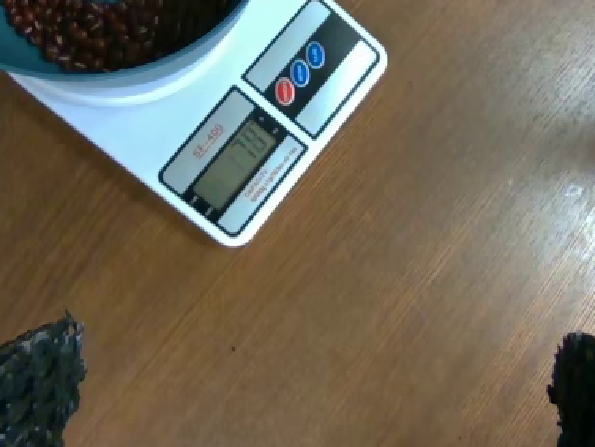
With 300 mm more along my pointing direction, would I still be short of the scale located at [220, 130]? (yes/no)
no

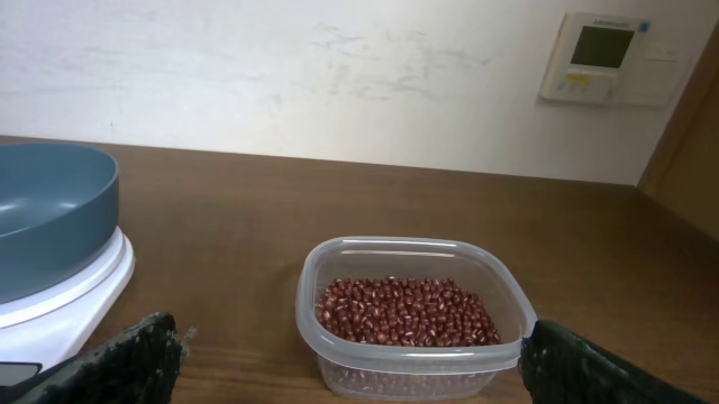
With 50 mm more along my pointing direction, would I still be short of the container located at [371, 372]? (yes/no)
yes

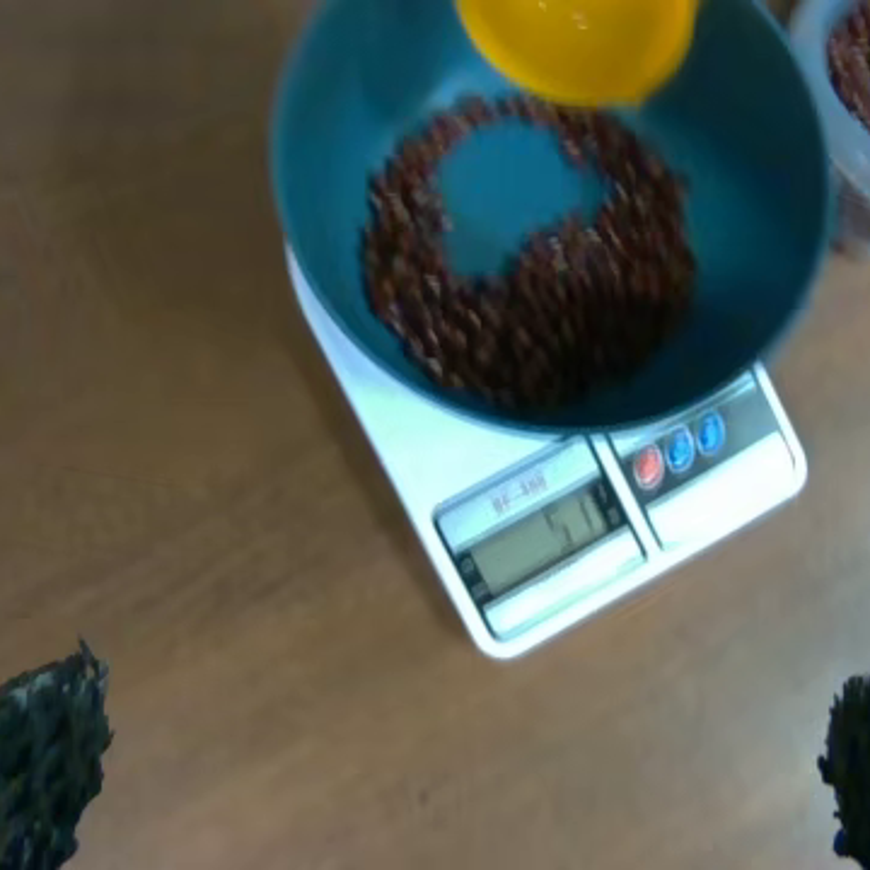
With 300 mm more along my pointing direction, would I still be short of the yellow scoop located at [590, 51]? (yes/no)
no

